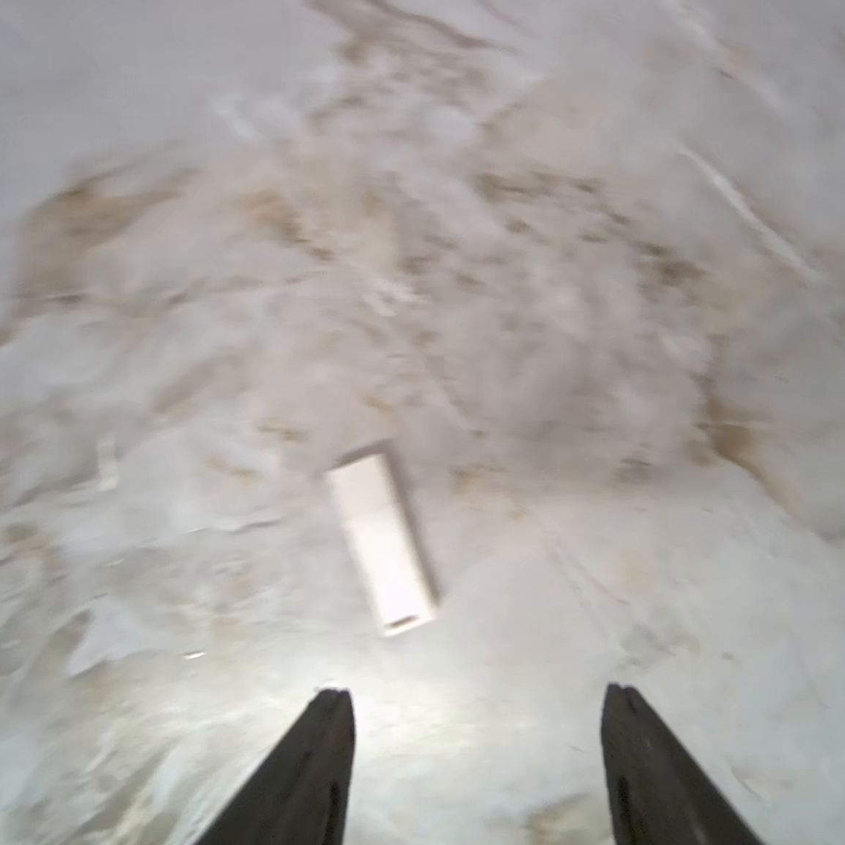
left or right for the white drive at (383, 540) left
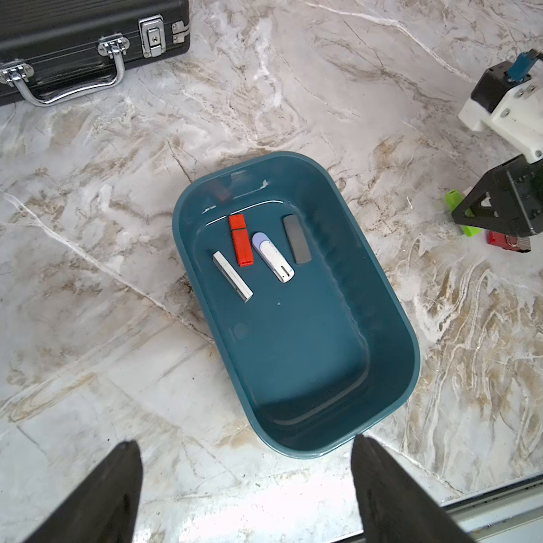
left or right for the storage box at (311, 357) right
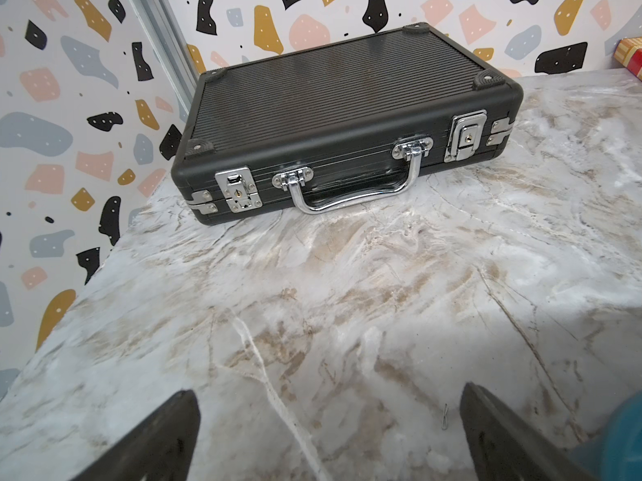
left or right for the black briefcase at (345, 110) right
